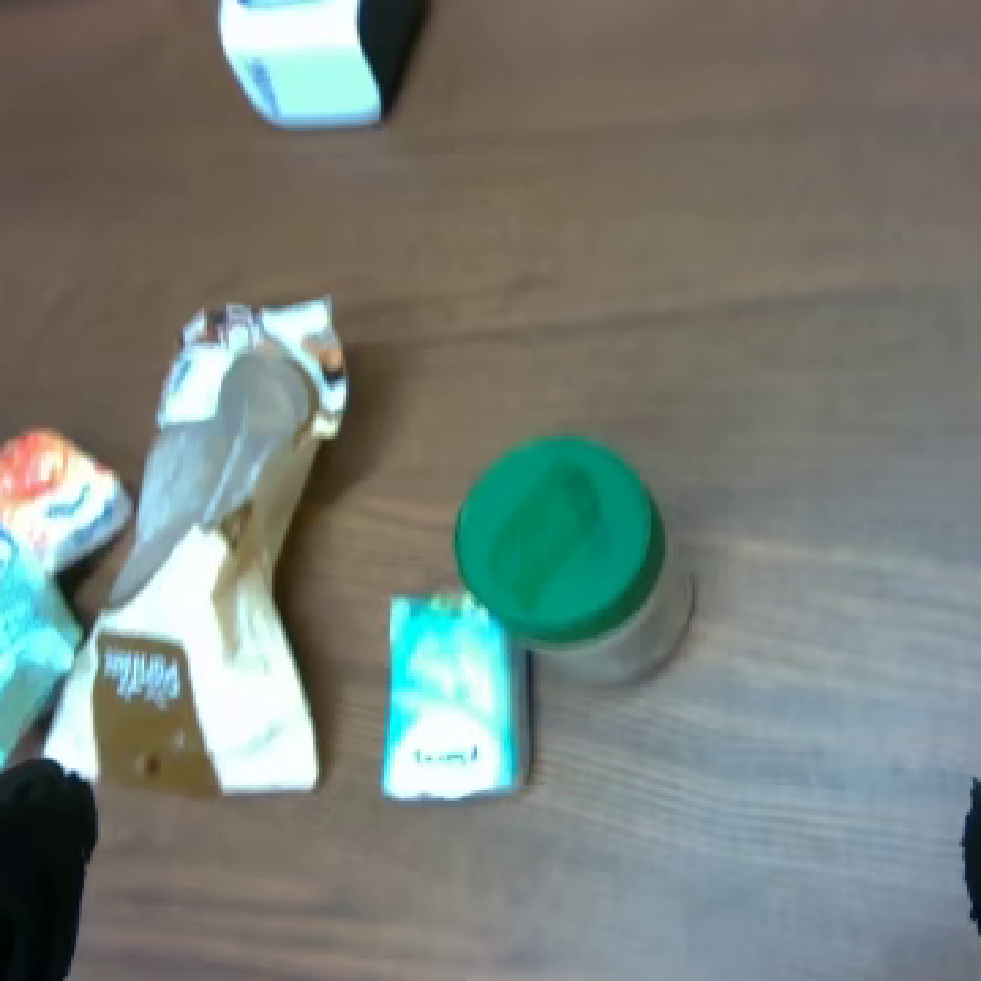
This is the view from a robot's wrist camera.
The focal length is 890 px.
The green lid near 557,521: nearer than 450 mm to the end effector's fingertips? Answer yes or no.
Yes
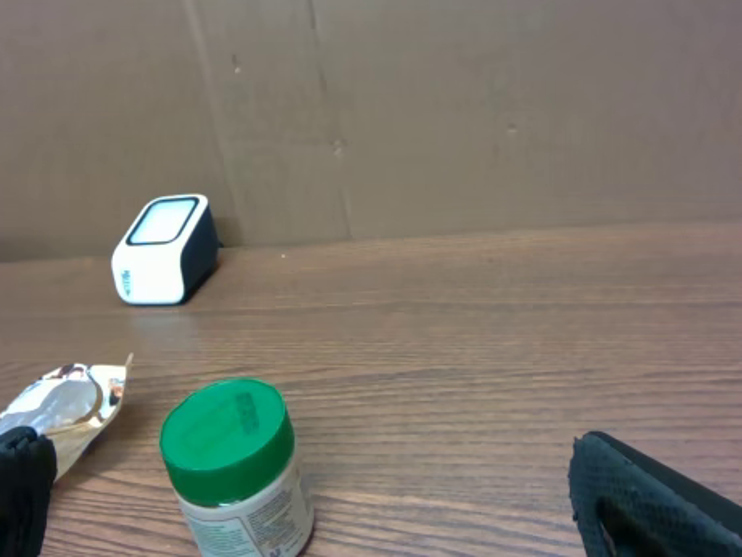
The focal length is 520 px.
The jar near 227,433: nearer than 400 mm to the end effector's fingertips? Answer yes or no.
Yes
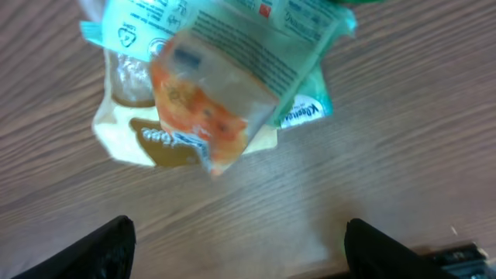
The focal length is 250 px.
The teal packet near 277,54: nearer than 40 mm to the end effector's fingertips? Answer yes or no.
No
